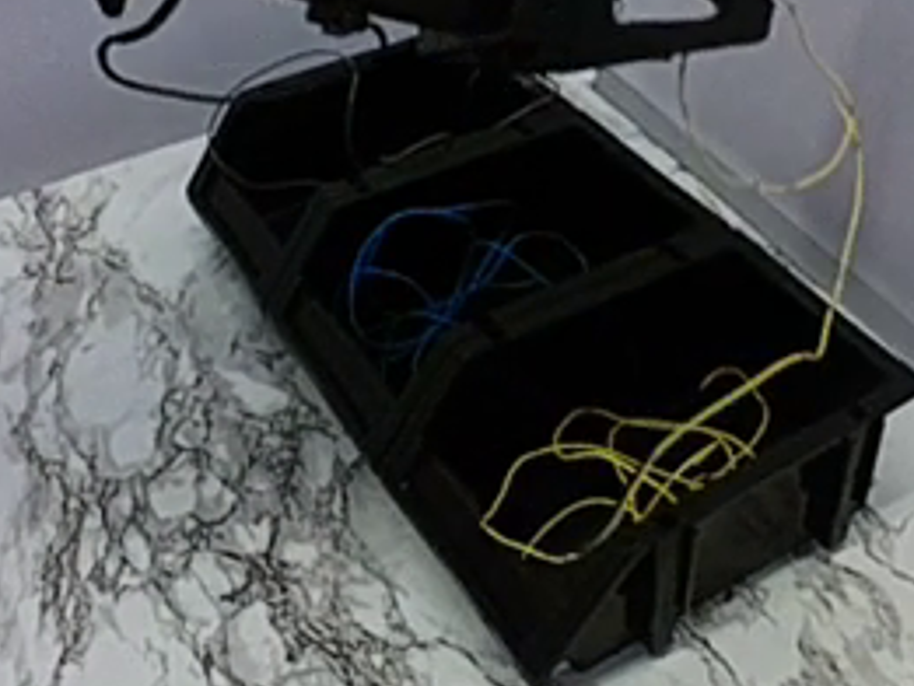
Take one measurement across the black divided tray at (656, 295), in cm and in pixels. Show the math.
Real size ~ 18.4 cm
Edge pixels: (364, 449), (695, 203)
Size in the image = sqrt((695 - 364)**2 + (449 - 203)**2) = 412 px
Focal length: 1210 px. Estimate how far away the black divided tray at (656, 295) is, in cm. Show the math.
Distance from the camera = focal length * real size / size in the image = 1210 * 18.4 / 412 = 54.0 cm
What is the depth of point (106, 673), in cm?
43.4
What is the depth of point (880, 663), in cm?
44.1
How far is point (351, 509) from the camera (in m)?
0.504
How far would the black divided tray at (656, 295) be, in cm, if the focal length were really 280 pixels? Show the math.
Distance from the camera = focal length * real size / size in the image = 280 * 18.4 / 412 = 12.5 cm
